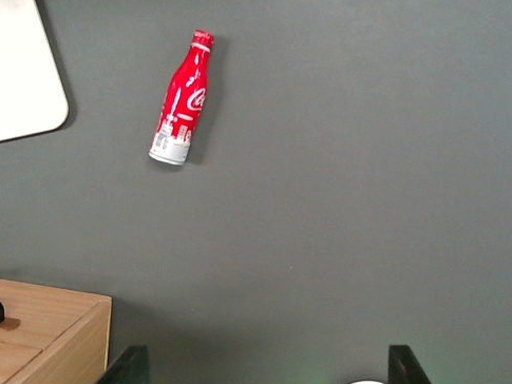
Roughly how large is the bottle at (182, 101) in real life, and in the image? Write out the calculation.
Physical span ~ 18.8 cm
Endpoints: (165, 161), (204, 32)
Span in the image = sqrt((204 - 165)**2 + (161 - 32)**2) = 135 px
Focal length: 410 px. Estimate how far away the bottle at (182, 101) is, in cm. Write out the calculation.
Distance = focal length * physical span / span in the image = 410 * 18.8 / 135 = 57.1 cm
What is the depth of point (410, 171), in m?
0.631
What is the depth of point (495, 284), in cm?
67.3
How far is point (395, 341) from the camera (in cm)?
69.1
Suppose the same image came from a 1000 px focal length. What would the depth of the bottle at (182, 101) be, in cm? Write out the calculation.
Distance = focal length * physical span / span in the image = 1000 * 18.8 / 135 = 139.3 cm
